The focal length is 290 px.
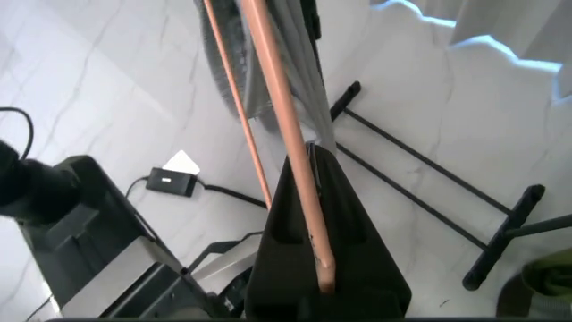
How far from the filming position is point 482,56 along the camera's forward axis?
1130mm

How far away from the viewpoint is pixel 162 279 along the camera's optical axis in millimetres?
398

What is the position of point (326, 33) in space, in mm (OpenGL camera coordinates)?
(202, 604, -1358)

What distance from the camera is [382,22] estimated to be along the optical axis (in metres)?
1.300

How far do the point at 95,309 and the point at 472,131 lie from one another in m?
1.192

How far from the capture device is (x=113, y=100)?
1486 millimetres

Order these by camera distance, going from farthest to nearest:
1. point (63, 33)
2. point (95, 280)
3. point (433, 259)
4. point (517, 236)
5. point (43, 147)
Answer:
1. point (63, 33)
2. point (43, 147)
3. point (433, 259)
4. point (517, 236)
5. point (95, 280)

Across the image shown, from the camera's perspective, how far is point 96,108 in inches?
58.63

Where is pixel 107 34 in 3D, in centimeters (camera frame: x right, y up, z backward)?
(-105.2, 75.7, -170.0)

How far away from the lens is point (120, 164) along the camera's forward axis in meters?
1.326

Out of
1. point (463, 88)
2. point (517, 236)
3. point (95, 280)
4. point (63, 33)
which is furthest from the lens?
point (63, 33)

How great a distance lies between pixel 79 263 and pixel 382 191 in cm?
91.5

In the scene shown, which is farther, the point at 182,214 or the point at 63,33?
the point at 63,33

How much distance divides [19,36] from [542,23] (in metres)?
2.797

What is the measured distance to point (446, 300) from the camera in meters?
0.890

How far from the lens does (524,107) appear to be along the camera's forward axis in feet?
3.366

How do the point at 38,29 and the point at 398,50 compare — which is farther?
the point at 38,29

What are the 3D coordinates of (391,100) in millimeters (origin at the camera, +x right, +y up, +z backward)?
(432, 245, -1162)

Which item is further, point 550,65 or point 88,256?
point 550,65

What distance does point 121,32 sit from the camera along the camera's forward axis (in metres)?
1.685

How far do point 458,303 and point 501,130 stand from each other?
619 millimetres

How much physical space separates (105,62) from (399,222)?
172.2cm

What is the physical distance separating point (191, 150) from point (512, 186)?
1227 millimetres
